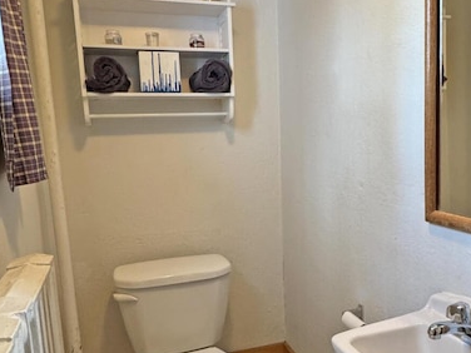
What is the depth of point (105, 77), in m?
1.721
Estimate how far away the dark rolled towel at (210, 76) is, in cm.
186.6
